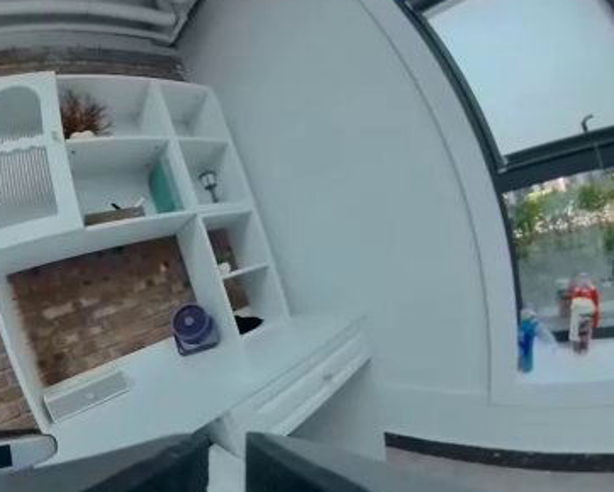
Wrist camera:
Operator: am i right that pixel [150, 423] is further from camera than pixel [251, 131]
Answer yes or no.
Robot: no
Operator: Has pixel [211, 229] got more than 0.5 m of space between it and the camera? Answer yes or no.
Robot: yes
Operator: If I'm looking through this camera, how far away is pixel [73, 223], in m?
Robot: 0.522 m
